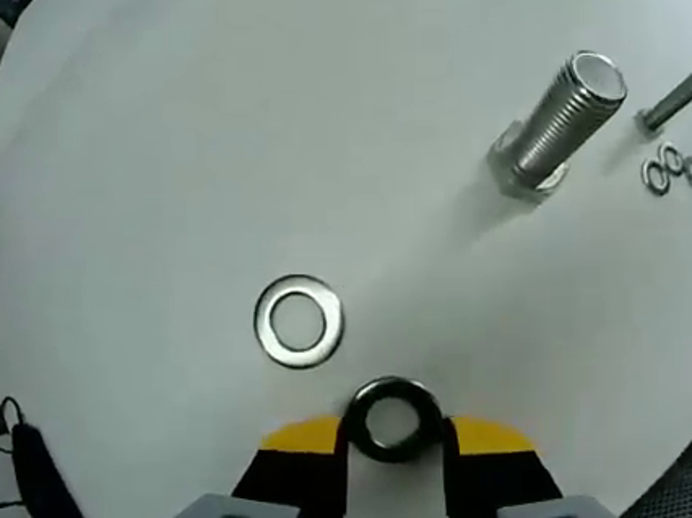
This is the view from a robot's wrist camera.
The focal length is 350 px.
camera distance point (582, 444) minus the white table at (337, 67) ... -4.2 cm.
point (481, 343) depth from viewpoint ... 12.2 cm.
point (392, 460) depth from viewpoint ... 11.8 cm.
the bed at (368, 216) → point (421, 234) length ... Can't see any bed.
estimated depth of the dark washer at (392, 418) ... 12.4 cm.
